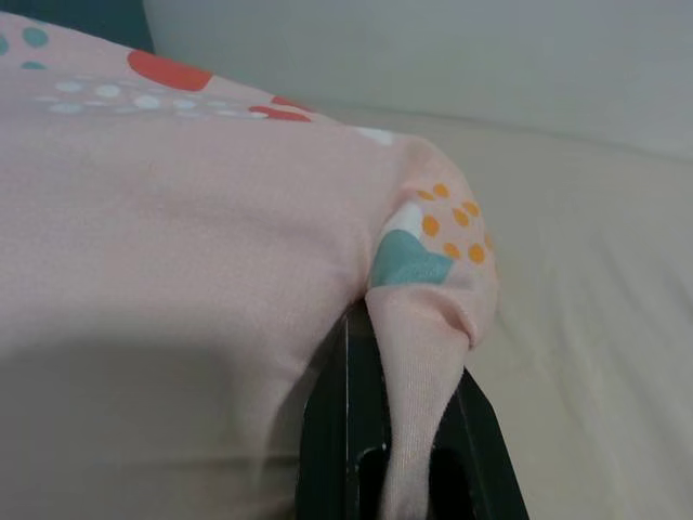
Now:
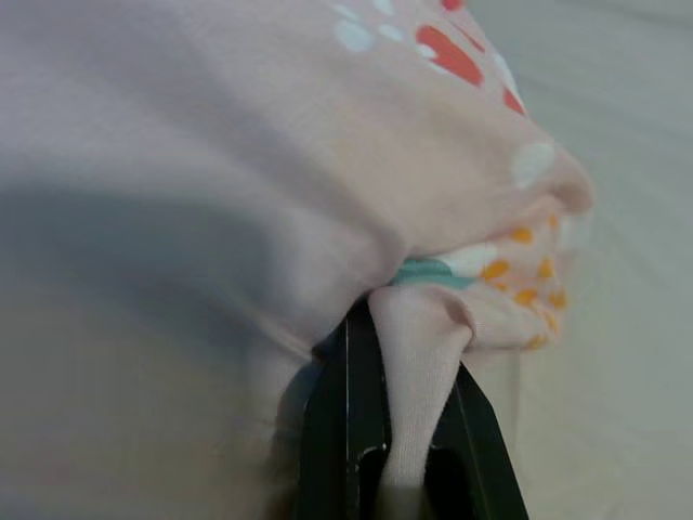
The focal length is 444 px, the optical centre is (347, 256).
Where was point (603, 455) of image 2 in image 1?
hidden
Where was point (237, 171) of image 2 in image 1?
out of view
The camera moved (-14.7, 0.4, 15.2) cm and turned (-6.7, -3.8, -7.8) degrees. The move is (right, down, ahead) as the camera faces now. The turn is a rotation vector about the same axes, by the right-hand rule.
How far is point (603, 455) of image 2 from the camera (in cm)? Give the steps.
Same point in image 1: hidden, so can't triangulate
Estimated depth: about 22.8 cm
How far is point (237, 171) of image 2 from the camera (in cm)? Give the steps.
Same point in image 1: out of view, so can't triangulate
Estimated depth: about 7.3 cm
